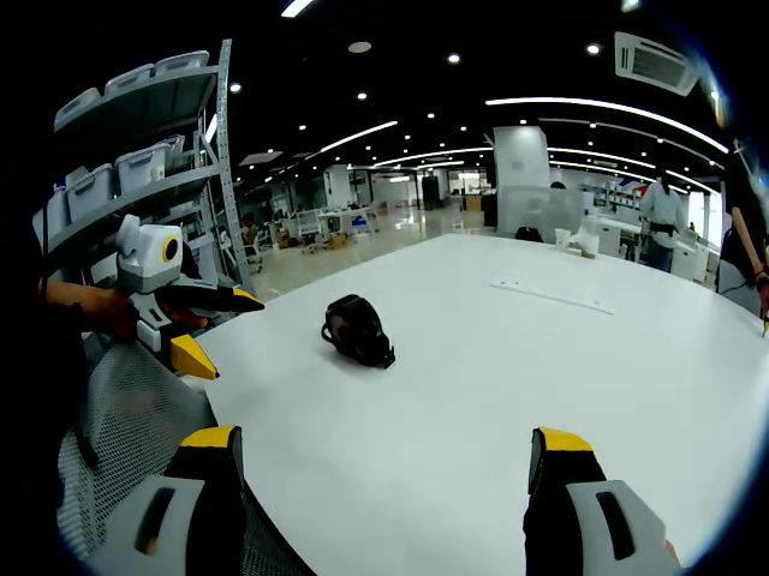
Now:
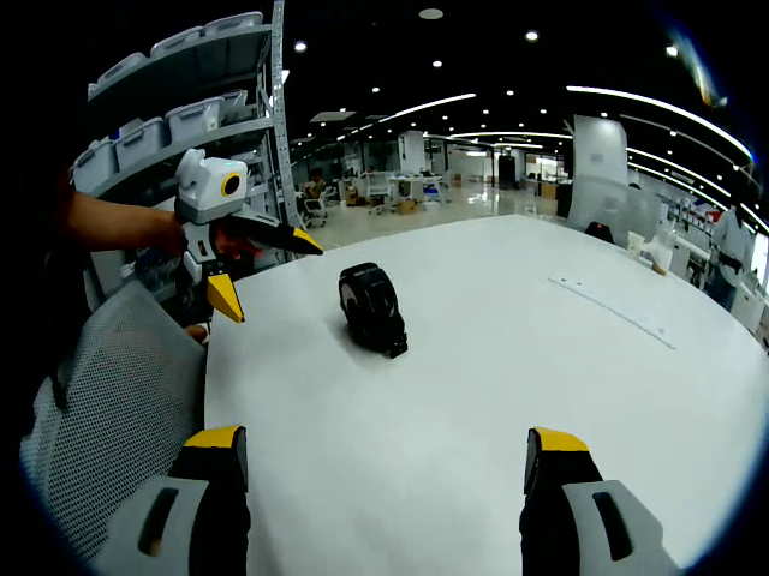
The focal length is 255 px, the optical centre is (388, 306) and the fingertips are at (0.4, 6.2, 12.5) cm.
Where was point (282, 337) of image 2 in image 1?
[279, 370]
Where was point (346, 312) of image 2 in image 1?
[334, 339]
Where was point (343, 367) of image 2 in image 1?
[341, 386]
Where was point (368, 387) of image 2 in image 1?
[366, 399]
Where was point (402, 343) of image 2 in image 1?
[391, 355]
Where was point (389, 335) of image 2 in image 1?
[379, 351]
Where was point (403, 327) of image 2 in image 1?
[388, 342]
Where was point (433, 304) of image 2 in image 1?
[401, 323]
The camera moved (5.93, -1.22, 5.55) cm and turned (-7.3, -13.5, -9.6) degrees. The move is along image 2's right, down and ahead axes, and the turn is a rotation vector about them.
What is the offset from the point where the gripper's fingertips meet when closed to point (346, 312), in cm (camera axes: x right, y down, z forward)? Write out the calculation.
In image 1: (334, 339)
Lens distortion: small
Corrected for the turn = (334, 339) rotated by (7.3, 13.5, 9.6) degrees = (393, 302)
Shift in x = 393 − 346 = 47 px
Pixels from centre = 393 − 388 = 5 px
Depth = (focal length × move right − pixels from centre × move ahead) ÷ shift = (255 × 5.93 − 5 × 5.55) ÷ 47 = (1512.15 − 27.75) ÷ 47 = 1484.4 ÷ 47 = 31.6 cm
Right of the camera = (x − centre x) × depth ÷ focal length = (346 − 388) × 31.6 ÷ 255 = -5.2 cm
Down from the camera = (y − centre y) × depth ÷ focal length = (312 − 306) × 31.6 ÷ 255 = 0.7 cm
Offset = (right, down, depth) − fingertips = (-5.2, 0.7, 31.6) − (0.4, 6.2, 12.5) = (-5.6, -5.5, 19.1) cm
Between the fingers? no
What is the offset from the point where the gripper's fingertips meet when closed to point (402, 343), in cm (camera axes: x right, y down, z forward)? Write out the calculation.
In image 1: (391, 355)
Lens distortion: small
Corrected for the turn = (391, 355) rotated by (7.3, 13.5, 9.6) degrees = (446, 328)
Shift in x = 446 − 402 = 44 px
Pixels from centre = 446 − 388 = 58 px
Depth = (focal length × move right − pixels from centre × move ahead) ÷ shift = (255 × 5.93 − 58 × 5.55) ÷ 44 = (1512.15 − 321.9) ÷ 44 = 1190.25 ÷ 44 = 27.1 cm
Right of the camera = (x − centre x) × depth ÷ focal length = (402 − 388) × 27.1 ÷ 255 = 1.5 cm
Down from the camera = (y − centre y) × depth ÷ focal length = (343 − 306) × 27.1 ÷ 255 = 3.9 cm
Offset = (right, down, depth) − fingertips = (1.5, 3.9, 27.1) − (0.4, 6.2, 12.5) = (1.1, -2.3, 14.6) cm
Between the fingers? no
